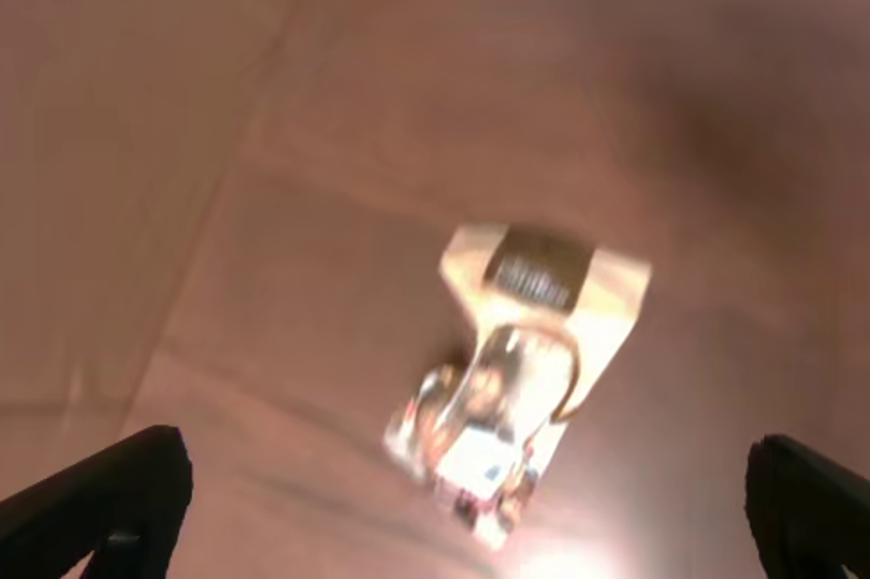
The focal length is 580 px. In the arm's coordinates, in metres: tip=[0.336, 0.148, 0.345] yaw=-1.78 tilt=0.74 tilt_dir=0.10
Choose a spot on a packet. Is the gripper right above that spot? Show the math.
Packet: at (548, 291)
Going straight down, the gripper lands at: (591, 415)
Gap right in the image ≈ -0.026 m
Gap up in the image ≈ 0.088 m
Image right, in the arm's axes = (cos(yaw), sin(yaw)) = (cos(-1.78), sin(-1.78)) = (-0.208, -0.978)
Image up, in the arm's axes = (-sin(yaw), cos(yaw)) = (0.978, -0.208)
Move = gap right × image right + gap up × image up = -0.026 × (-0.208, -0.978) + 0.088 × (0.978, -0.208) = (0.091, 0.007) m
Target = tip + move = (0.336, 0.148) + (0.091, 0.007) = (0.427, 0.155) m
Distance to move = √(0.091² + 0.007²) = 0.091 m
Lined up (within 0.02 m)? 0.091 ≥ 0.02, so no
